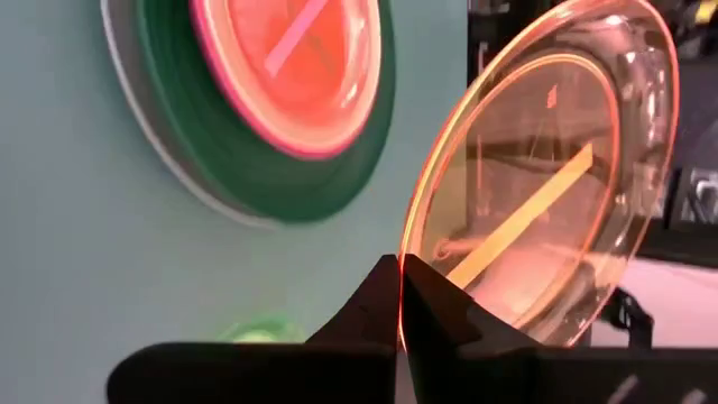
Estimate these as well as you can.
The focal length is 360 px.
- Which sits in front relative to the camera, pixel (402, 60) or pixel (138, 192)? Use a full sentence.
- For pixel (402, 60) versus pixel (138, 192), closer to the camera is pixel (138, 192).
- I need the actual distance from pixel (273, 121) to pixel (263, 240), not the on-screen one. Give it in cm. Use a full sentence.
- Pixel (263, 240) lies at a distance from pixel (273, 121) of about 10.7 centimeters.
- From where this photo was taken, how far away is pixel (214, 317), in cm? Use a full sentence.
- The distance from the camera to pixel (214, 317) comes out to 26.2 centimeters.
- How long would a straight line from pixel (595, 245) to pixel (214, 317) be, in cm? Tell me briefly.
- The distance of pixel (595, 245) from pixel (214, 317) is about 24.8 centimeters.
- Give me the range from the camera to pixel (272, 312). Give it in cm. Tell me briefly.
- The distance from the camera to pixel (272, 312) is 31.7 centimeters.
- Next, the distance between pixel (272, 312) and pixel (138, 192). Give it in cm. Tell me briefly.
- From pixel (272, 312) to pixel (138, 192) it is 16.0 centimeters.
- What's the camera depth reading for pixel (273, 121), in cm? Tell me briefly.
- Pixel (273, 121) is at a depth of 23.3 centimeters.
